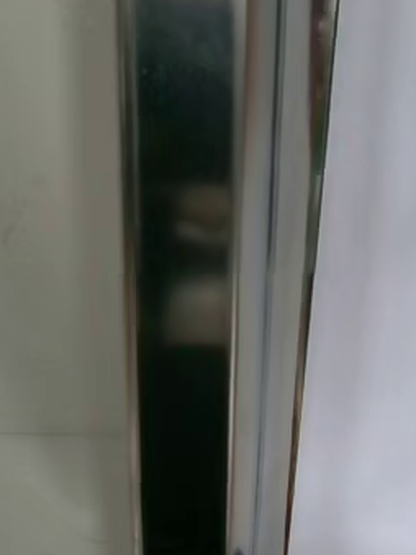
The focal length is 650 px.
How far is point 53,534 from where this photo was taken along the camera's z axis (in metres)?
0.11

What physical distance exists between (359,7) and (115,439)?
7.6 cm

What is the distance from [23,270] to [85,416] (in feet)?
0.09

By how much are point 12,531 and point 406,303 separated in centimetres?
7.9

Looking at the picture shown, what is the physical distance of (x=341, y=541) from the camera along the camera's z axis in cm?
11.5

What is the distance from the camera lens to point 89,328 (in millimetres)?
101

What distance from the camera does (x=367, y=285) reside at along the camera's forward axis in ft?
0.32

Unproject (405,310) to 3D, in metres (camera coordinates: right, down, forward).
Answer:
(0.030, 0.005, 0.099)

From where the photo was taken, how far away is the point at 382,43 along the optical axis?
0.282 feet

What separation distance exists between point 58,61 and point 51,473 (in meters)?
0.07

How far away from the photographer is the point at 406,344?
0.333ft

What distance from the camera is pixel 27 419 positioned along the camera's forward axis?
0.11m

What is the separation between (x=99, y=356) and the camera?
0.10 m

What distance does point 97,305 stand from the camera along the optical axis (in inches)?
3.93

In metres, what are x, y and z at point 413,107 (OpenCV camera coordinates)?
(0.028, -0.023, 0.089)

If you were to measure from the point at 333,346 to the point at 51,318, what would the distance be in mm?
44

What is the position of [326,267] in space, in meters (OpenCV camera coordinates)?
(0.018, -0.001, 0.097)
